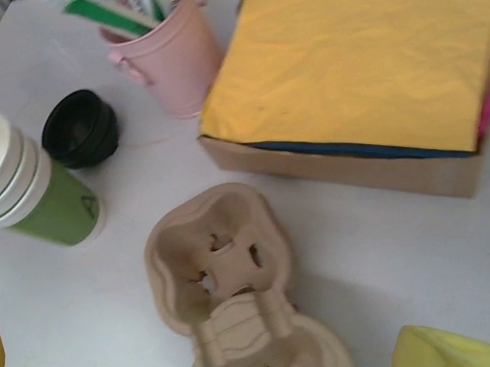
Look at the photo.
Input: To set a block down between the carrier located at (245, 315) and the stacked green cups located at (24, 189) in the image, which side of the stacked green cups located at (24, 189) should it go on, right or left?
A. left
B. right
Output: B.
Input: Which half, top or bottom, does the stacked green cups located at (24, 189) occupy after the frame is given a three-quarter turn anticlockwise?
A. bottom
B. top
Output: B.
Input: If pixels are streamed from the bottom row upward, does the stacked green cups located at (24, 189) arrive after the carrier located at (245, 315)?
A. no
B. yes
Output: B.
